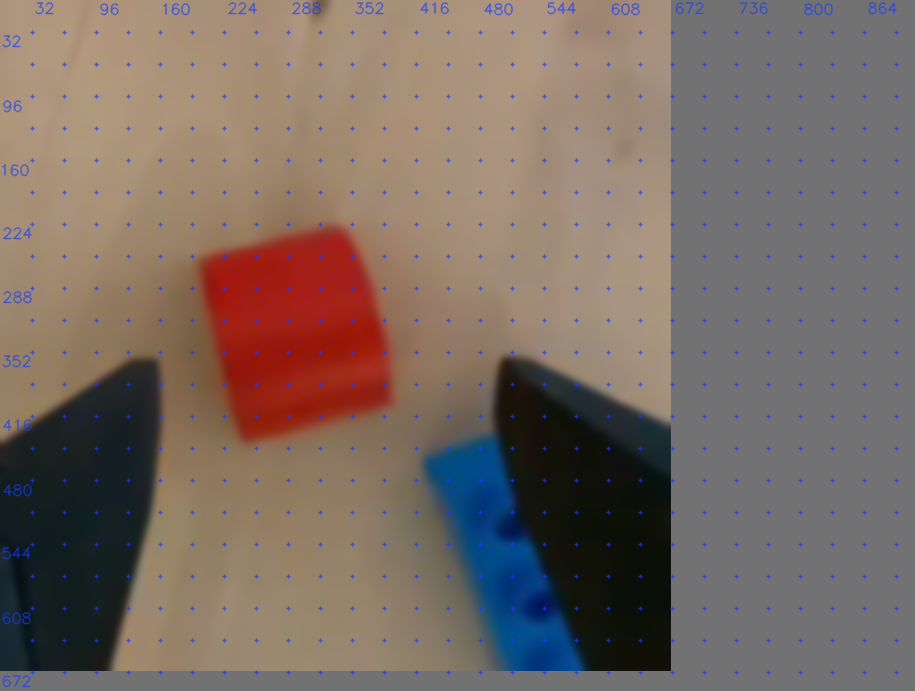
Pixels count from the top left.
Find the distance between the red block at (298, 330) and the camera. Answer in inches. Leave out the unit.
6
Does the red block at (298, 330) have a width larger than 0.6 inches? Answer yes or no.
Yes
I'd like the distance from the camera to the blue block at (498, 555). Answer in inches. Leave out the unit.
6
